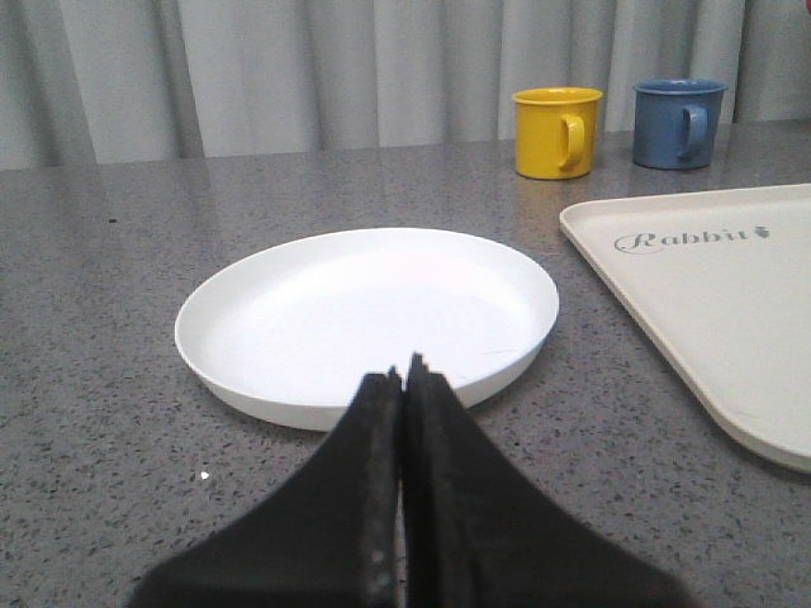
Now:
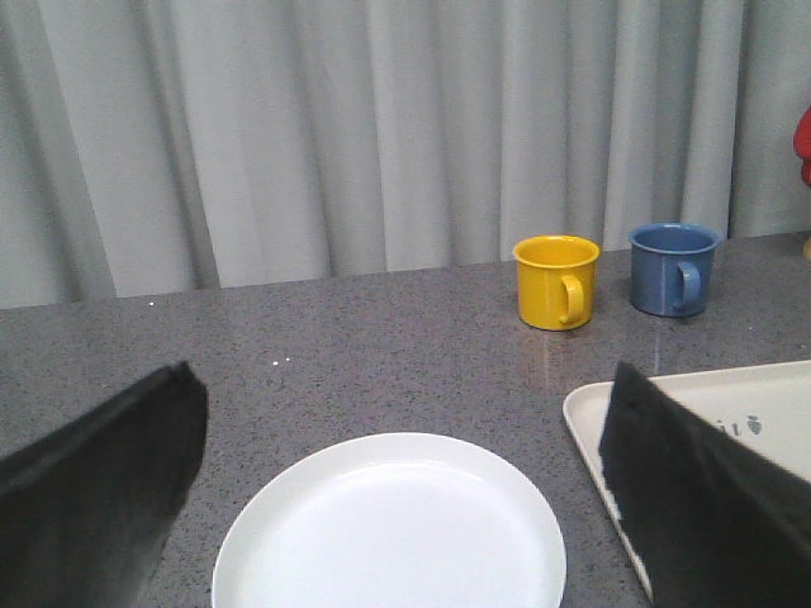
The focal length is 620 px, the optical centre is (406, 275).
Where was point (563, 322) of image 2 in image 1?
[561, 167]
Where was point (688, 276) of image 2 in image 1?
[695, 117]
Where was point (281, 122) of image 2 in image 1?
out of view
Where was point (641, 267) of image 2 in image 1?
[645, 115]
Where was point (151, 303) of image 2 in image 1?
[132, 167]
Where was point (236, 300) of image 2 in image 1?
[220, 165]
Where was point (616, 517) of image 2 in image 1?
[613, 288]
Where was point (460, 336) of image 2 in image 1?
[453, 184]
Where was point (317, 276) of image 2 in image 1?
[306, 150]
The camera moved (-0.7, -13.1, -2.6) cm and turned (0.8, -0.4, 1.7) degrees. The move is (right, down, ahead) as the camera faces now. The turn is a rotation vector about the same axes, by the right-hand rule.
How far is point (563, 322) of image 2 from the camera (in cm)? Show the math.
Match in image 1: (561, 167)
Lens distortion: small
Without the rotation = (561, 167) rotated by (-0.8, 0.4, -1.7) degrees = (562, 171)
Parallax in y = 171 - 322 = -151 px
Pixels from centre = 171 - 275 = -104 px
Depth = (focal length * move down - pixels from centre * move ahead) / parallax = (620 * (-13.1) - (-104) * (-2.6)) / (-151) = (-8122 - 270.4) / (-151) = -8392.4 / (-151) = 55.6 cm
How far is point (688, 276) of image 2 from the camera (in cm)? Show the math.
Match in image 1: (695, 117)
Lens distortion: small
Without the rotation = (695, 117) rotated by (-0.8, 0.4, -1.7) degrees = (695, 117)
Parallax in y = 117 - 276 = -159 px
Pixels from centre = 117 - 275 = -158 px
Depth = (focal length * move down - pixels from centre * move ahead) / parallax = (620 * (-13.1) - (-158) * (-2.6)) / (-159) = (-8122 - 410.8) / (-159) = -8532.8 / (-159) = 53.7 cm
